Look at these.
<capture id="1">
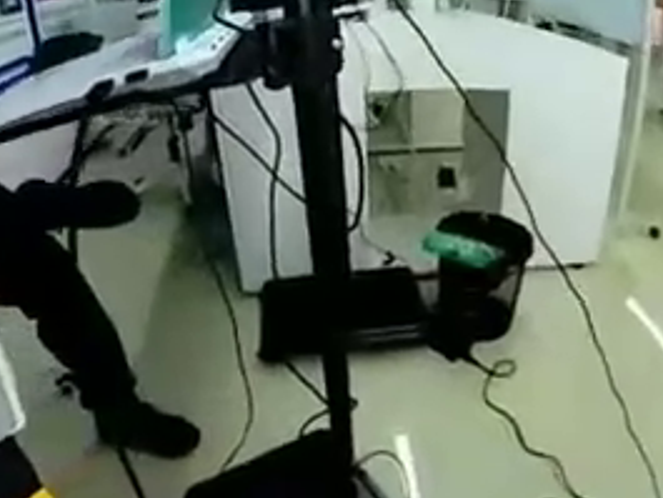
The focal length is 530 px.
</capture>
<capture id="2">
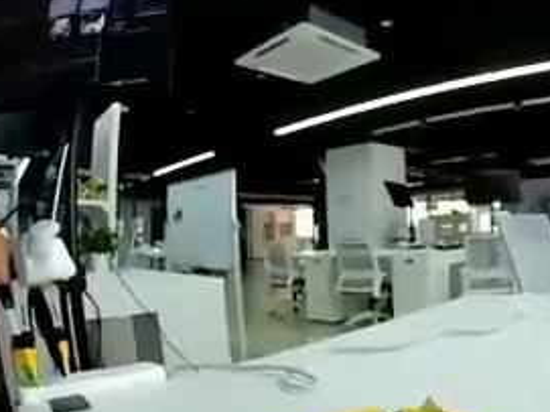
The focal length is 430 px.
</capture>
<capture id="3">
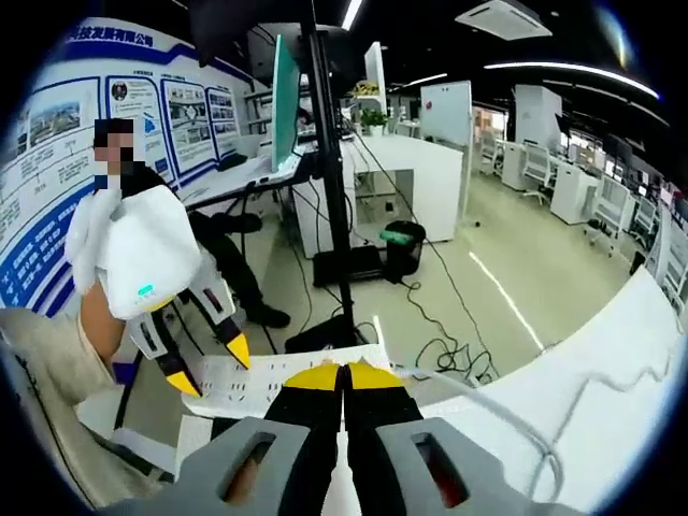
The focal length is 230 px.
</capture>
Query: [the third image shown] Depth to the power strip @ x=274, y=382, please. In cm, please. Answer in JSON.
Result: {"estimate_cm": 19}
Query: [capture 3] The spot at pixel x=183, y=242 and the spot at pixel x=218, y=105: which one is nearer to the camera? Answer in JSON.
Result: {"estimate": "spot at pixel x=183, y=242"}
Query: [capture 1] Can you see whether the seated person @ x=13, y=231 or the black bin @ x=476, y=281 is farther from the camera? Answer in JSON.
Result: {"estimate": "black bin"}
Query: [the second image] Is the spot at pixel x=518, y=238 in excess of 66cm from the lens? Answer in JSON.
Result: {"estimate": true}
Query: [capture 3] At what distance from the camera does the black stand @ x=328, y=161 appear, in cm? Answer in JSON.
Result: {"estimate_cm": 49}
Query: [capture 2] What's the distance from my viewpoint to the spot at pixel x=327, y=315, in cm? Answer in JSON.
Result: {"estimate_cm": 441}
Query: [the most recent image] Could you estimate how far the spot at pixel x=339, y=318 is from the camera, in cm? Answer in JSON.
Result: {"estimate_cm": 113}
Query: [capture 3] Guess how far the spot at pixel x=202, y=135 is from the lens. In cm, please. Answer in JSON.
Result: {"estimate_cm": 199}
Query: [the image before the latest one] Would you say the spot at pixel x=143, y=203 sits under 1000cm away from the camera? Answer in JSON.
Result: {"estimate": true}
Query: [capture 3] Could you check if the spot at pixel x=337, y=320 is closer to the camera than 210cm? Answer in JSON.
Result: {"estimate": true}
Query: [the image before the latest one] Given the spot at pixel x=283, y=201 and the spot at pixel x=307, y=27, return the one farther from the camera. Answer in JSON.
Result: {"estimate": "spot at pixel x=283, y=201"}
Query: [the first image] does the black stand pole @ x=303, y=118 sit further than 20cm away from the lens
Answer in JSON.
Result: {"estimate": true}
